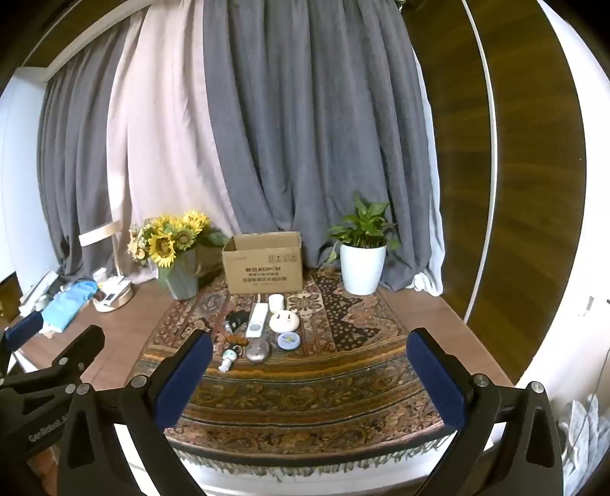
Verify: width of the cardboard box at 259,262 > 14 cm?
yes
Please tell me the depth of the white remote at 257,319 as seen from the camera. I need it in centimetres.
57.4
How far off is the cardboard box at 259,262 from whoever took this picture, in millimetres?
664
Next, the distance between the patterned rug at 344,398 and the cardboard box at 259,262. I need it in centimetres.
43.6
